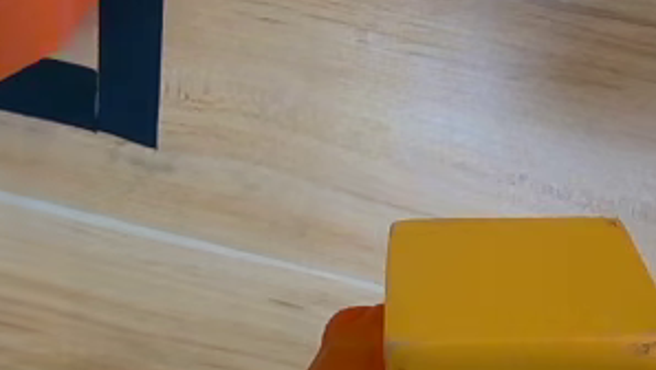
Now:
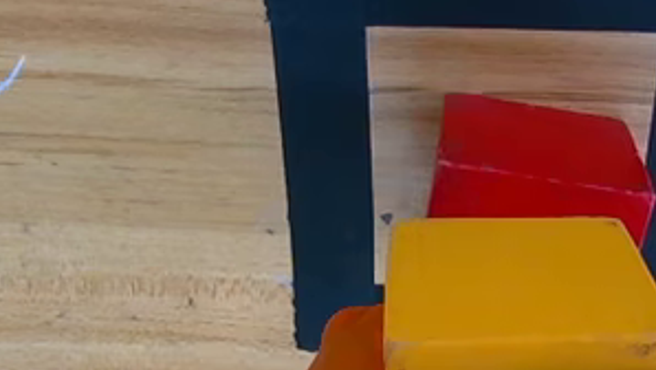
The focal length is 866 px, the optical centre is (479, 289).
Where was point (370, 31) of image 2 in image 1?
out of view
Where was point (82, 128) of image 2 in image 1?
out of view
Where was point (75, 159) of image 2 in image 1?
out of view
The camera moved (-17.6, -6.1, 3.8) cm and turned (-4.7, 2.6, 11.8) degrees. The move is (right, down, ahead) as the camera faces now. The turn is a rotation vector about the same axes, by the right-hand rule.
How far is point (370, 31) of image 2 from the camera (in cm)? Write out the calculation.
Match in image 1: out of view, so can't triangulate
Depth by eye ≈ 18.0 cm
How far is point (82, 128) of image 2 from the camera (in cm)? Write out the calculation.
Match in image 1: out of view, so can't triangulate
Depth by eye ≈ 19.2 cm
